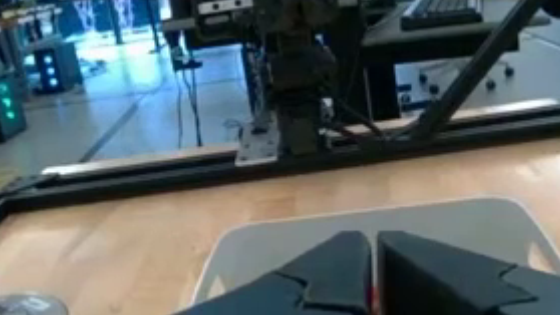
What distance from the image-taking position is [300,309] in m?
0.06

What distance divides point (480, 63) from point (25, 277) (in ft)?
1.73

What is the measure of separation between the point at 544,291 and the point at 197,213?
2.103ft

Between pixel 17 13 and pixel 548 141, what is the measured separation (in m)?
4.38

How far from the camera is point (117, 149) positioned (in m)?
3.42

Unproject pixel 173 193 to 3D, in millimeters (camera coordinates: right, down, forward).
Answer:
(-124, 42, 771)

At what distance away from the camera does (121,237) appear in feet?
2.19

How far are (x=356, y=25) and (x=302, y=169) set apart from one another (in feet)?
1.75

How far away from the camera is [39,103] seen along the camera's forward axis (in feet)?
15.93

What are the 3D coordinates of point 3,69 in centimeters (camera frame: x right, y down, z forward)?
(-182.6, -58.6, 433.6)

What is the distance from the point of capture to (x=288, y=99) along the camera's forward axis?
76.6 cm

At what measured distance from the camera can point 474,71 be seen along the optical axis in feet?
2.41

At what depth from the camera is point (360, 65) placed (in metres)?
1.26

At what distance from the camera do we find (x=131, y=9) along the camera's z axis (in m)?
4.65

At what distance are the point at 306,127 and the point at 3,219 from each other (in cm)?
37.3

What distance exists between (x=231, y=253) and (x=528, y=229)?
18.6 cm

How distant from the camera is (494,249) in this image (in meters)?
0.42

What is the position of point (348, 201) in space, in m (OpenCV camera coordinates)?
(0.070, 0.045, 0.667)
